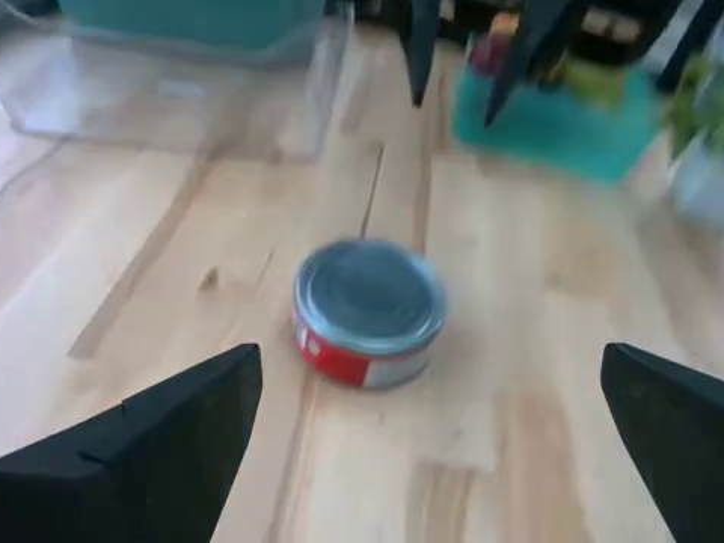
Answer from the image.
The depth of pixel 444,463 is 23.5 cm.
Measured from the camera, pixel 551,515 is 22.4 cm away.
Pixel 125,104 sits 39.4 cm from the camera.
Measured point to point, pixel 551,515 and pixel 285,445 are 13.0 cm apart.
In this image, the depth of pixel 296,302 is roughly 25.3 cm.
